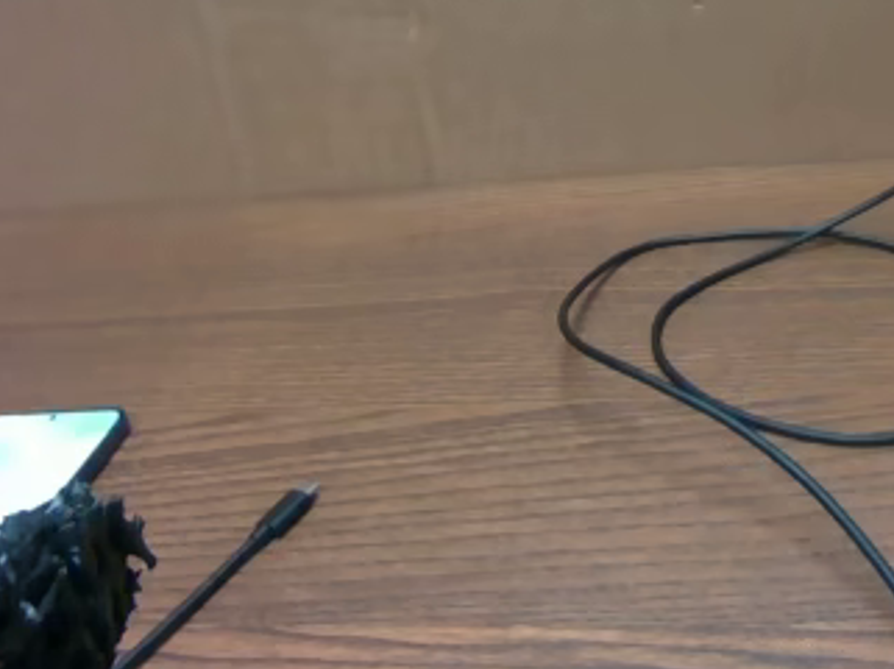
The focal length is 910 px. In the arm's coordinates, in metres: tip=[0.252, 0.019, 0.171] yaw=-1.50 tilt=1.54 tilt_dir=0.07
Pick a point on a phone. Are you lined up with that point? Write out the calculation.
Phone: at (26, 452)
Where the gripper would land if lowered vertically: below the image
Error right in the image ~ -0.270 m
Error up in the image ~ 0.244 m
Image right, in the arm's axes = (cos(yaw), sin(yaw)) = (cos(-1.50), sin(-1.50)) = (0.071, -0.997)
Image up, in the arm's axes = (-sin(yaw), cos(yaw)) = (0.997, 0.071)
Move = error right * image right + error up * image up = -0.270 * (0.071, -0.997) + 0.244 * (0.997, 0.071) = (0.224, 0.287) m
Goal = tip + move = (0.252, 0.019) + (0.224, 0.287) = (0.476, 0.306) m
Length of the move = sqrt(0.224**2 + 0.287**2) = 0.364 m
Lined up (within 0.02 m)? 0.364 >= 0.02, so no
